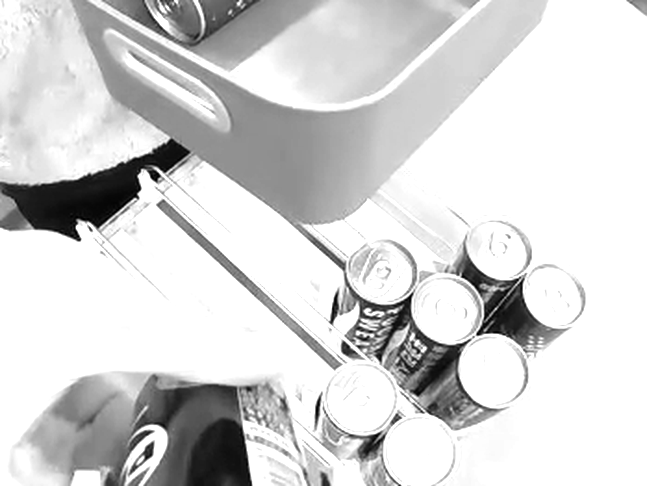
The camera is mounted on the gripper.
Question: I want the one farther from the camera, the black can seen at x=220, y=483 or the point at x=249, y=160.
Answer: point at x=249, y=160

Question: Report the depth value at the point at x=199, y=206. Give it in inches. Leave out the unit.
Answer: 24.9

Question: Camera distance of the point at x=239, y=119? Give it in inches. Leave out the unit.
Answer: 11.5

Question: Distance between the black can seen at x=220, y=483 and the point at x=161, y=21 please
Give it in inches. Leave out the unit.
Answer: 12.5

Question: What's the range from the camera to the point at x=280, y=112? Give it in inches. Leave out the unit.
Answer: 10.5

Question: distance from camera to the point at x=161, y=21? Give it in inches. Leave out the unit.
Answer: 14.7

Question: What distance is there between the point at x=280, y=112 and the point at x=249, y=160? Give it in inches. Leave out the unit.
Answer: 2.1

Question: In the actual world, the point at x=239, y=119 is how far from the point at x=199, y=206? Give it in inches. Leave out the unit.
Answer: 13.8

